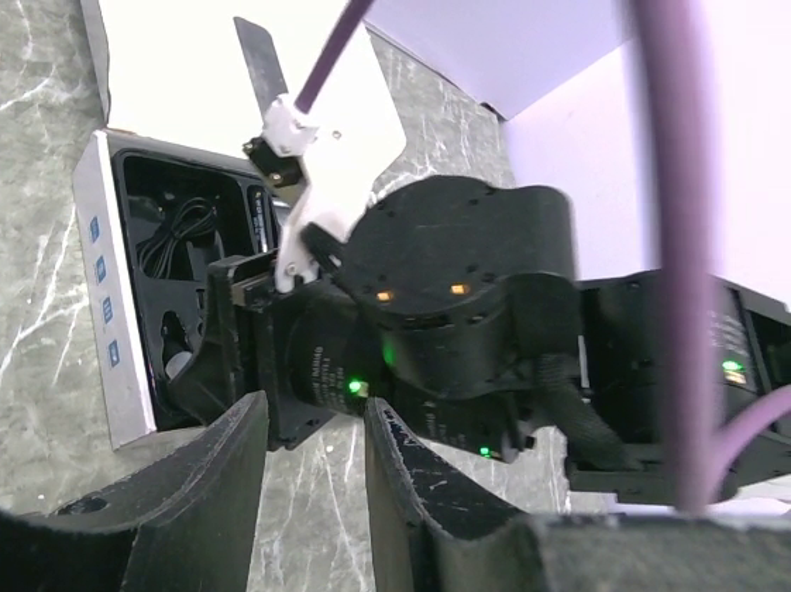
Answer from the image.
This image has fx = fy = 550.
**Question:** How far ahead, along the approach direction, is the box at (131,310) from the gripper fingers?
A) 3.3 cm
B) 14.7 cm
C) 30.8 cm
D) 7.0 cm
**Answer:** B

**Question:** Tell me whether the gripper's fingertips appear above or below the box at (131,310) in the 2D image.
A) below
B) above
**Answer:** A

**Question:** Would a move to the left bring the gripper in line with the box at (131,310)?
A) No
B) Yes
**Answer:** B

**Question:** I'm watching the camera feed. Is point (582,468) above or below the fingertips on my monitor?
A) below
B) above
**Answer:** A

